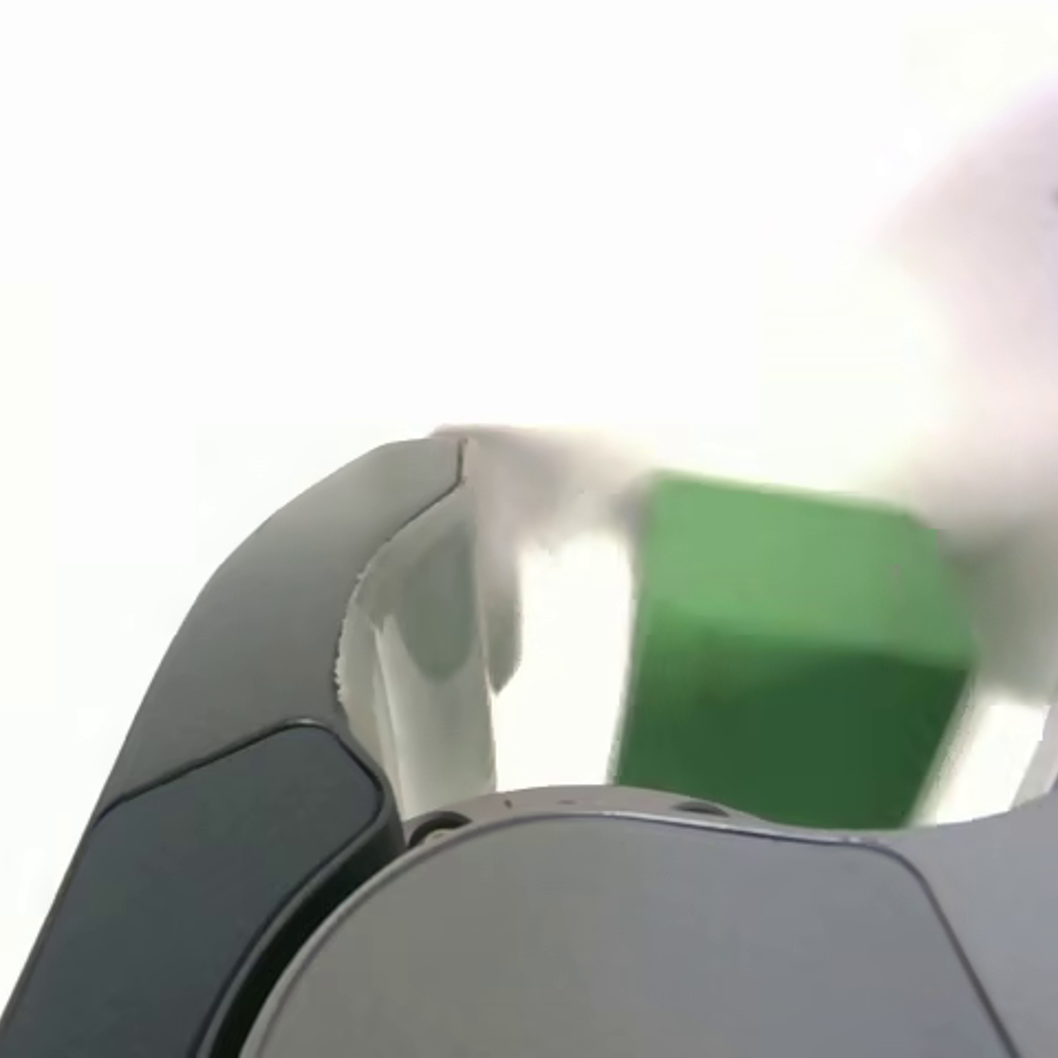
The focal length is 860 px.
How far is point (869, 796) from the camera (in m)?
0.110
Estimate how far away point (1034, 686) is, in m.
0.140
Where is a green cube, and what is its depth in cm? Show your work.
Location: (790, 649)
Edges: (633, 635), (967, 680)
Span in pixels = sqrt((967 - 633)**2 + (680 - 635)**2) = 337 px
True span ~ 4.0 cm
Distance from the camera = focal length * true span / span in pixels = 860 * 4.0 / 337 = 10.2 cm
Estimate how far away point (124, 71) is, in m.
0.129
